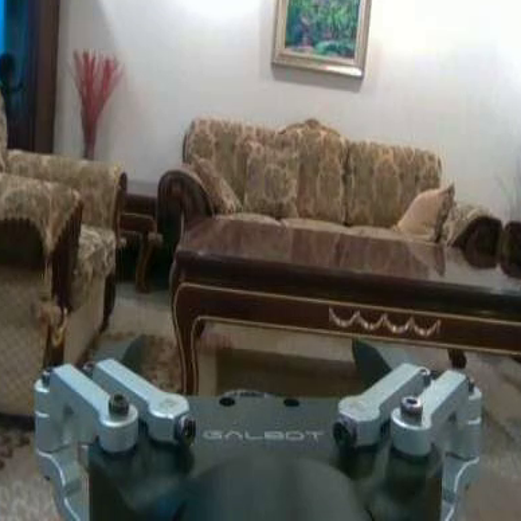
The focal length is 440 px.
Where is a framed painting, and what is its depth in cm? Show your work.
Position in the image: (321, 18)
Edges: (276, 14), (368, 23)
Size in pixels = √((368 - 276)² + (23 - 14)²) = 92 px
Physical size ≈ 78.6 cm
Depth = focal length × physical size / size in pixels = 440 × 78.6 / 92 = 375.9 cm
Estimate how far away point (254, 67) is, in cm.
370.7
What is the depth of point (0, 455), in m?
1.412
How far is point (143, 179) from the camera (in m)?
3.742
